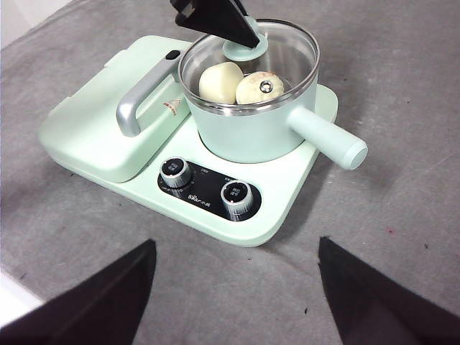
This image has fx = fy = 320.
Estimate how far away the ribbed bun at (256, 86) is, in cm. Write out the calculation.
Real size ≈ 5.2 cm
Endpoints: (236, 89), (283, 84)
Size in the image = √((283 - 236)² + (89 - 84)²) = 47 px
Depth = focal length × real size / size in the image = 320 × 5.2 / 47 = 35.4 cm
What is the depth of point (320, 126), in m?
0.319
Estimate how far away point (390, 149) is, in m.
0.432
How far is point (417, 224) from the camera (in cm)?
36.5
